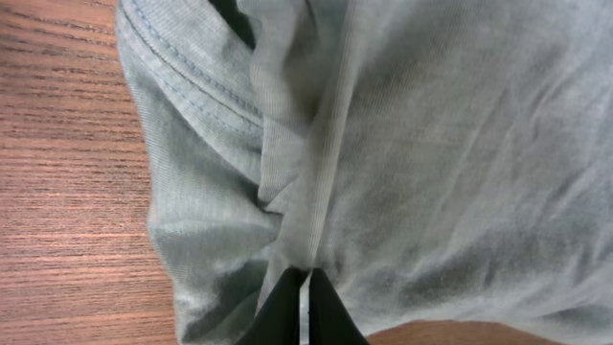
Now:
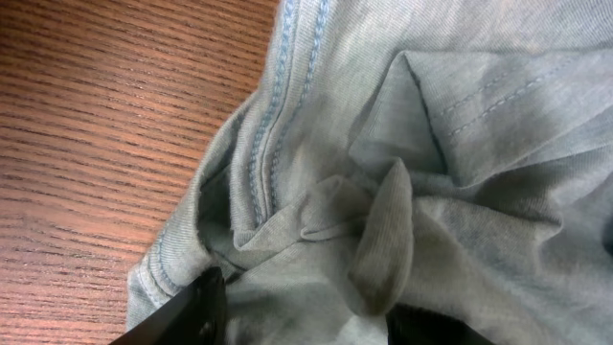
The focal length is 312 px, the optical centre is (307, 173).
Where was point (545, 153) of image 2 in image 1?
out of view
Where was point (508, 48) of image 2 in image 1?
out of view
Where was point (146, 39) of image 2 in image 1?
out of view
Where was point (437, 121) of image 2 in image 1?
out of view
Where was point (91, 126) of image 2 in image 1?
out of view
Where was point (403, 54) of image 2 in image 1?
out of view
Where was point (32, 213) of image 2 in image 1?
out of view
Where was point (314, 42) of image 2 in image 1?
out of view
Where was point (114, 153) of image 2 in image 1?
out of view
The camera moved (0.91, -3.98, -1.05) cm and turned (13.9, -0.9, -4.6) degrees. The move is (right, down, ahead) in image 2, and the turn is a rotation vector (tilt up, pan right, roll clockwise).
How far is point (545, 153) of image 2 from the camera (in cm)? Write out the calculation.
In image 1: out of view, so can't triangulate
Estimated depth ≈ 8.8 cm
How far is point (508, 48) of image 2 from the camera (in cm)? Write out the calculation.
In image 1: out of view, so can't triangulate
Estimated depth ≈ 8.2 cm
